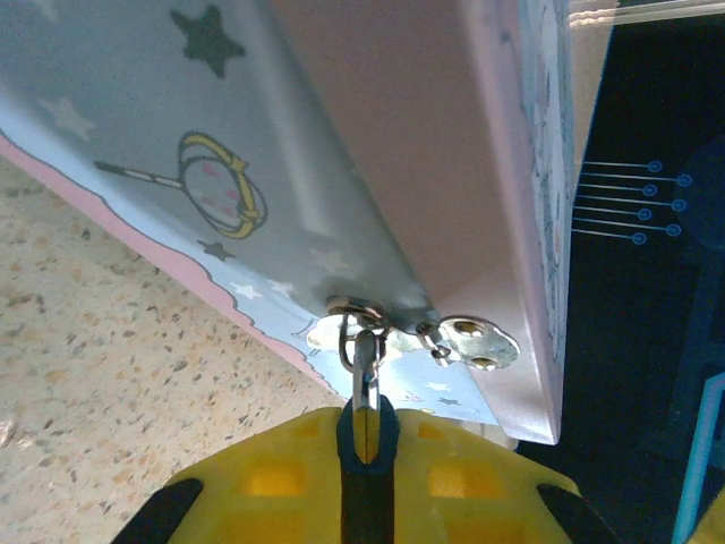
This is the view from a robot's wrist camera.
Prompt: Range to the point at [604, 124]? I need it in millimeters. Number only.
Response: 696

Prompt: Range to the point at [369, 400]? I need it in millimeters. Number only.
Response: 78

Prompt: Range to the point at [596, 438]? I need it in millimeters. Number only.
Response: 626

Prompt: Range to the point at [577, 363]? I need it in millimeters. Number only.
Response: 654

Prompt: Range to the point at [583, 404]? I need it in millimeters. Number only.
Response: 641

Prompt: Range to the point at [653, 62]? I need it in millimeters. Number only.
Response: 673

